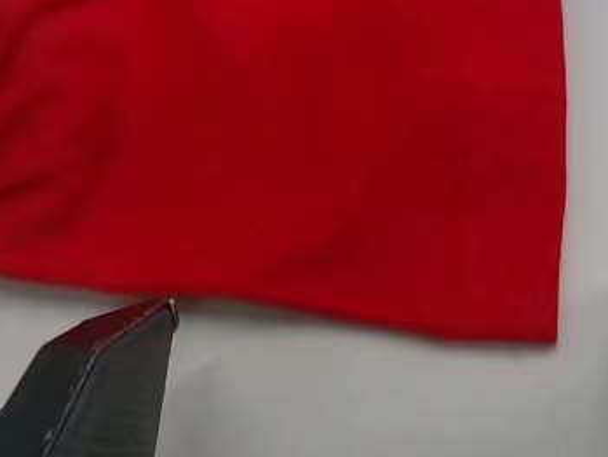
Q1. From this vantage point, how far off is point (202, 365)?
a: 12 cm b: 3 cm c: 6 cm
A1. a

Q2. From this vantage point, how far off is point (537, 309)?
a: 17 cm b: 10 cm
A2. b

Q3. From this vantage point, how far off is point (84, 412)?
a: 4 cm b: 7 cm
A3. b

